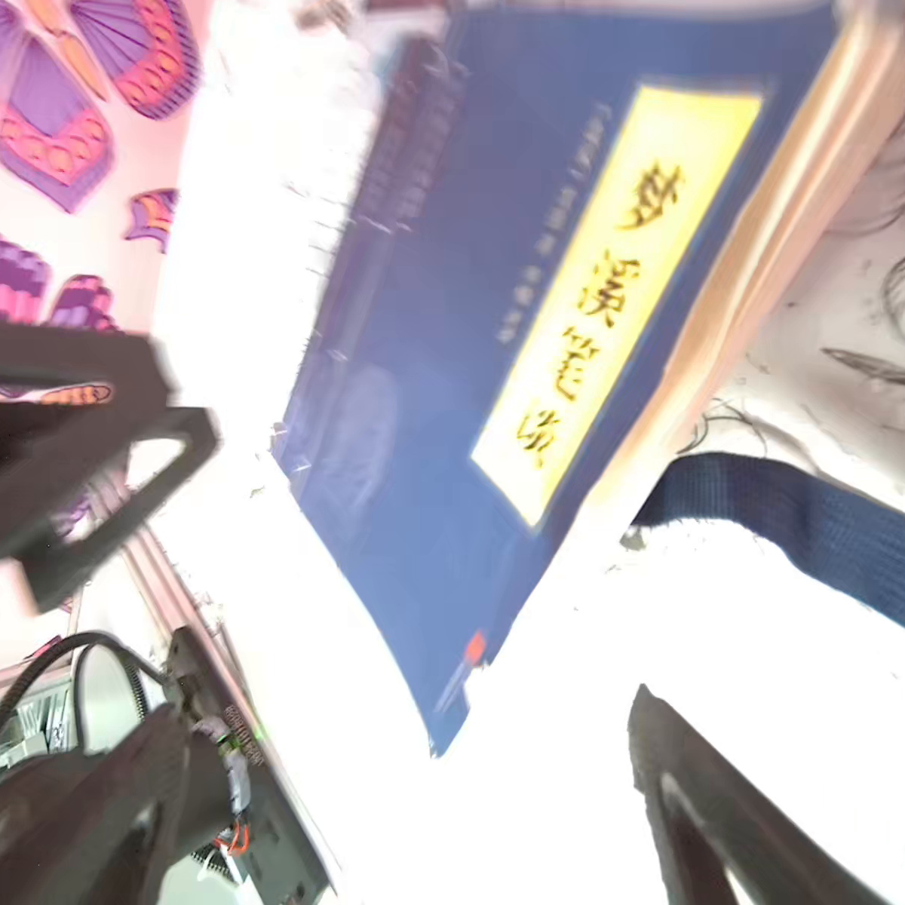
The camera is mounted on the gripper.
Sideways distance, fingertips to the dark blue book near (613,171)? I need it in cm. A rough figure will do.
It comes to 5 centimeters to the right.
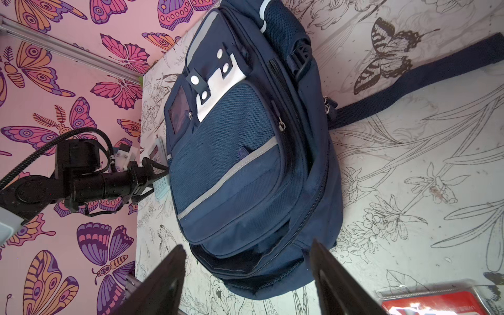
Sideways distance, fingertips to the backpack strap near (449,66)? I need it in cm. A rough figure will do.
It comes to 21 centimeters to the right.
